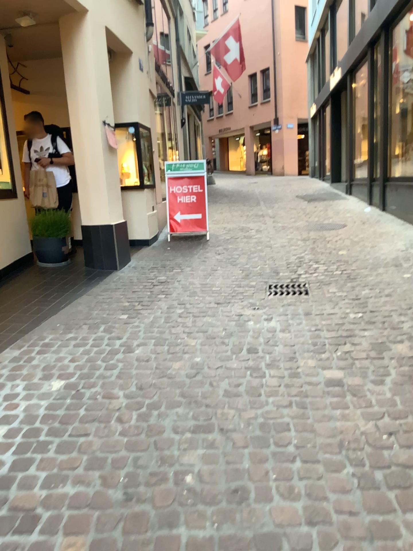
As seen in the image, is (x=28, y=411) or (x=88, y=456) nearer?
(x=88, y=456)

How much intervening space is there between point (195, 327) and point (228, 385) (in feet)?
3.03

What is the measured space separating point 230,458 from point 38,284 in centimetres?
329

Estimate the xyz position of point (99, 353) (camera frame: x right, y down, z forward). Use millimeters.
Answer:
(-706, 552, 2992)

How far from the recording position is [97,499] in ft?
5.61

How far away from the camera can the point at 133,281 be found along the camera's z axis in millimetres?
4645

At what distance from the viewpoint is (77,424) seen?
220 centimetres

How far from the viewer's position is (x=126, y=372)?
107 inches

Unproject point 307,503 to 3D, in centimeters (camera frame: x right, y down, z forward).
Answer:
(37, 85, 164)

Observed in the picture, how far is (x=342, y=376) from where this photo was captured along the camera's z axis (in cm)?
253

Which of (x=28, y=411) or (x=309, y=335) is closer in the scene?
(x=28, y=411)

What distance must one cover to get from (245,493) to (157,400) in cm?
80

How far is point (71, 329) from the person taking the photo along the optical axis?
3.43 meters

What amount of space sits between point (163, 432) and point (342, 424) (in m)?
0.83

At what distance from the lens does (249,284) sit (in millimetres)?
4418

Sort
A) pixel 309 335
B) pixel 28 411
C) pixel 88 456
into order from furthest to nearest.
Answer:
1. pixel 309 335
2. pixel 28 411
3. pixel 88 456

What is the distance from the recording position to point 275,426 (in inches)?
83.1

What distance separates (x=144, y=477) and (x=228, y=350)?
124 centimetres

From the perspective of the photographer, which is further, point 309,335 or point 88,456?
point 309,335

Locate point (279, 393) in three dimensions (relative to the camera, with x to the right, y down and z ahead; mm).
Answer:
(392, 658, 2391)

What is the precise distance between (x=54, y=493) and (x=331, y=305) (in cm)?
255

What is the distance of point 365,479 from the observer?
5.72 feet

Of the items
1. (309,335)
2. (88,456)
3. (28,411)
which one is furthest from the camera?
(309,335)
